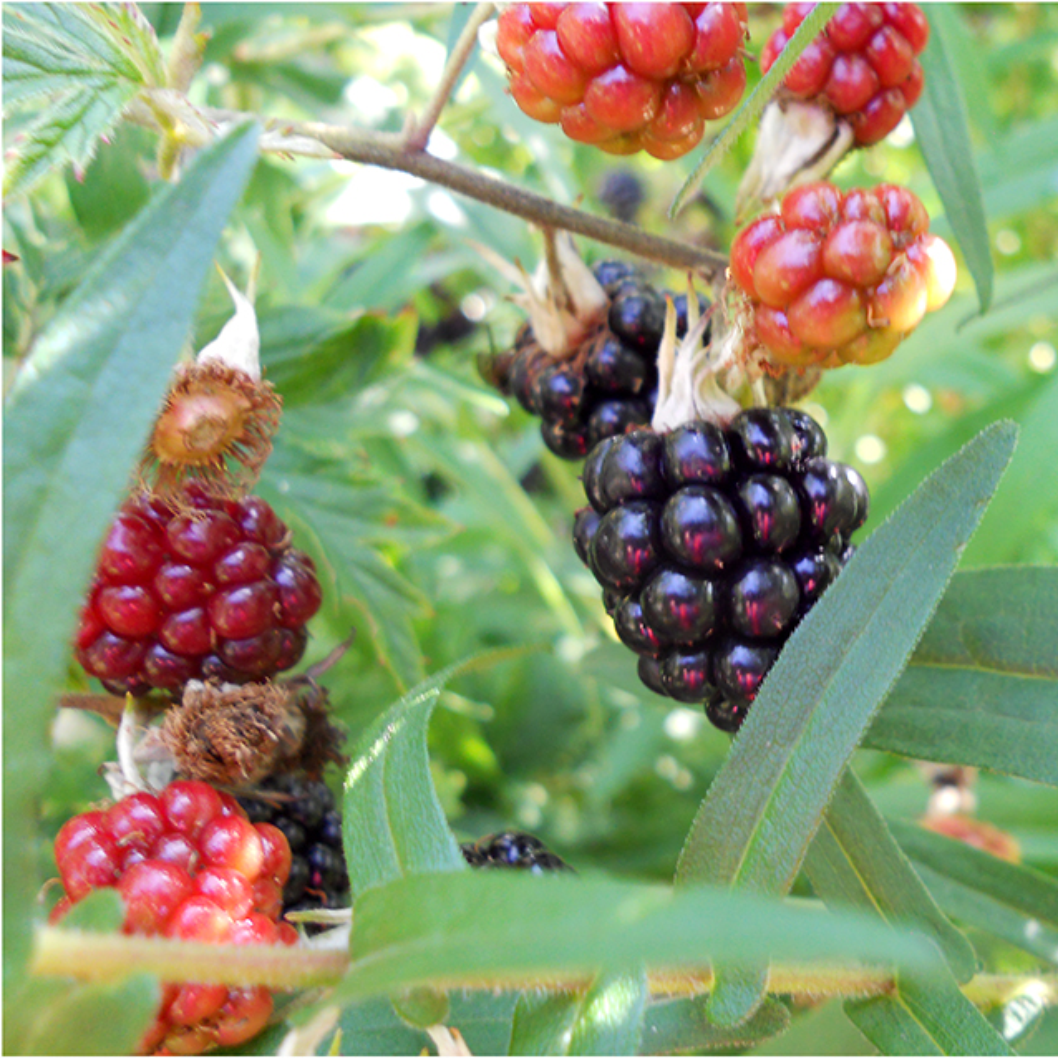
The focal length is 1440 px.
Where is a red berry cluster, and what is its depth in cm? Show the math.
Position in the image: (194, 594)
Opposite edges: (78, 627), (310, 564)
Span in pixels = √((310 − 78)² + (627 − 564)²) = 240 px
Physical span ≈ 1.8 cm
Distance from the camera = focal length × physical span ÷ span in pixels = 1440 × 1.8 ÷ 240 = 10.8 cm
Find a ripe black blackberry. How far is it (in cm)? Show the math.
Position in the image: (717, 548)
Opposite edges: (654, 690), (776, 408)
Span in pixels = √((776 − 654)² + (690 − 408)²) = 307 px
Physical span ≈ 2.2 cm
Distance from the camera = focal length × physical span ÷ span in pixels = 1440 × 2.2 ÷ 307 = 10.3 cm
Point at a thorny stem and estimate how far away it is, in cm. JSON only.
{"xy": [337, 967], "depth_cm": 8.8}
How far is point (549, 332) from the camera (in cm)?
12.3
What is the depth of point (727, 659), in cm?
10.4
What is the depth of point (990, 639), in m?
0.116
